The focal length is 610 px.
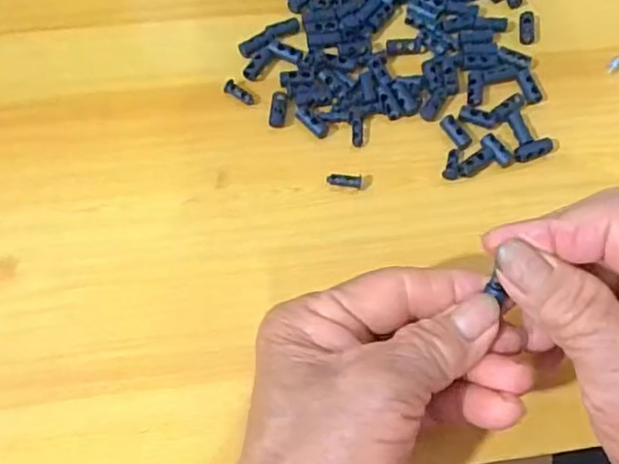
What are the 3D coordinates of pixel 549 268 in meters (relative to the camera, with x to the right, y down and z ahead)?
(0.080, 0.012, 0.202)

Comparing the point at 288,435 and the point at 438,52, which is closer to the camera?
the point at 288,435

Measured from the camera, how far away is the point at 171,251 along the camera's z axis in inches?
10.95

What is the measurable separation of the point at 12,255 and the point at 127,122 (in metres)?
0.084

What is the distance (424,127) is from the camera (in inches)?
12.14

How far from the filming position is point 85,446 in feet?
0.792

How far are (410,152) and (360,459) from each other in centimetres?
17.0

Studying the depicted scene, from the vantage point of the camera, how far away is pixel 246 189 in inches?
11.51

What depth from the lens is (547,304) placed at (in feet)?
0.651

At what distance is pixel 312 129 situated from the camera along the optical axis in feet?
0.993

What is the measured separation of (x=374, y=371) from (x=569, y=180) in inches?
6.78

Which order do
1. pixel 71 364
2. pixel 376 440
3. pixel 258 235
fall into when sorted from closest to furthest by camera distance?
pixel 376 440
pixel 71 364
pixel 258 235

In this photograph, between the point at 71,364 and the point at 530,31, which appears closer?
the point at 71,364

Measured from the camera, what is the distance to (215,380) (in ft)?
0.829

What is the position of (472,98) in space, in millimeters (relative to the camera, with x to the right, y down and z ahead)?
(84, -69, 314)

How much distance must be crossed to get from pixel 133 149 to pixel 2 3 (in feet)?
0.420

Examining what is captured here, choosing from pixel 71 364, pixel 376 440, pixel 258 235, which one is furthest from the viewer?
pixel 258 235

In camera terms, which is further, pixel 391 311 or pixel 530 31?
pixel 530 31

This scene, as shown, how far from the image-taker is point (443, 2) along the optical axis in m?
0.336

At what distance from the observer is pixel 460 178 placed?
298 mm

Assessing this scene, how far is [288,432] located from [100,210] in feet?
0.507

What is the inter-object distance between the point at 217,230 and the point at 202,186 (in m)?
0.025

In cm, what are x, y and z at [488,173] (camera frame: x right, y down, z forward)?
(8.8, -2.9, 29.9)
